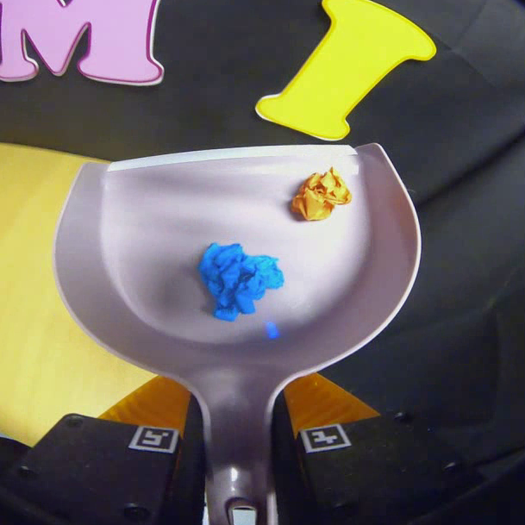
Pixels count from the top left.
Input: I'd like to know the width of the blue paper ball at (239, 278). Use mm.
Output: around 42 millimeters
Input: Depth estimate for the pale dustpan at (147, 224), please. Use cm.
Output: around 16.5 centimeters
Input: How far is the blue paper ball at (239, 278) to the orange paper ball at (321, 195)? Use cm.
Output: around 7.4 centimeters
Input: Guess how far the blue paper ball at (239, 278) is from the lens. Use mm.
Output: around 147 millimeters
